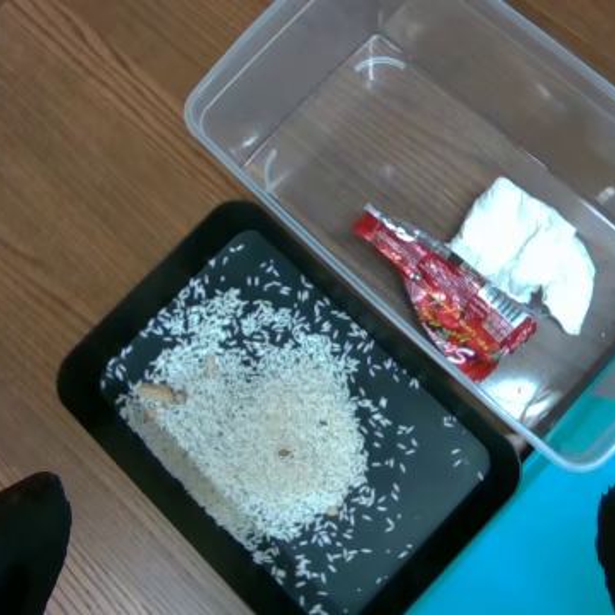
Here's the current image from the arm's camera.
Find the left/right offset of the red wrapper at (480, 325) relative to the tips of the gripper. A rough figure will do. Right by 9 cm.
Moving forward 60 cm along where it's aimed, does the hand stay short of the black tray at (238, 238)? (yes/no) No.
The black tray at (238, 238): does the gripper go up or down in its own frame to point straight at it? Down.
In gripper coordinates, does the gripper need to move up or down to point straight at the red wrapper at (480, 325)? Down.
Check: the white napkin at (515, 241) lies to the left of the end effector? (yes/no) No.
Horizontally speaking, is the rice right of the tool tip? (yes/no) No.
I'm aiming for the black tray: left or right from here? Left.
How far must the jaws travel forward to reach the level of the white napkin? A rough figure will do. 28 cm.
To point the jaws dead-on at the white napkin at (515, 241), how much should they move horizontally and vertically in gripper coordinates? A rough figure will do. Right by 12 cm and down by 5 cm.
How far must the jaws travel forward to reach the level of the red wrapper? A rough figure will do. 25 cm.
